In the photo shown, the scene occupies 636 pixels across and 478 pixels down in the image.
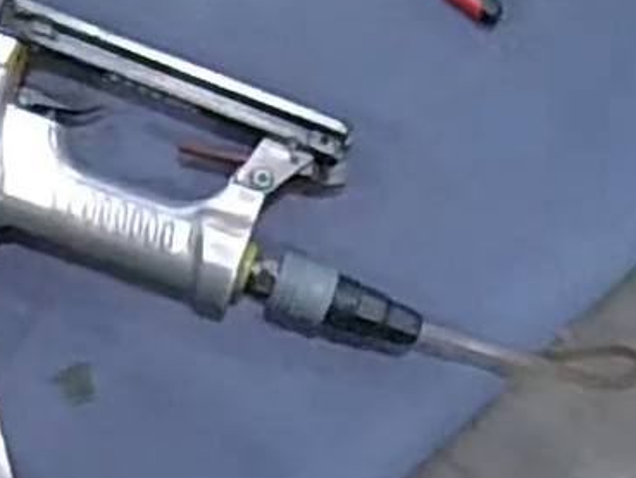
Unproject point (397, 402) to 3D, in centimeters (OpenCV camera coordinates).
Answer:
(3.8, 7.9, 56.6)

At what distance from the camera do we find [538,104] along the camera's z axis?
58.3 cm

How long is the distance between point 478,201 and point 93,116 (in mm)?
192

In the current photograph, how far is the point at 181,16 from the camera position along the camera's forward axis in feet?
1.82

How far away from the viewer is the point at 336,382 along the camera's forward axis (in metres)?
0.56

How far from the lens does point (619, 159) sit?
0.59 meters

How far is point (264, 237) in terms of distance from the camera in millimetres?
553

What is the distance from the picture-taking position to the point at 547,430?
1.28m

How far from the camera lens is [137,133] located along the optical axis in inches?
21.61

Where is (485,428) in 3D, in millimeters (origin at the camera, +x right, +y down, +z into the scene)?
(178, 204, 1264)

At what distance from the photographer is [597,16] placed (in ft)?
1.91

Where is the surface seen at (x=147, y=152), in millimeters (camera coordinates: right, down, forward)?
(-82, -41, 545)

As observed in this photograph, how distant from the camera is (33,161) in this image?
0.52 m
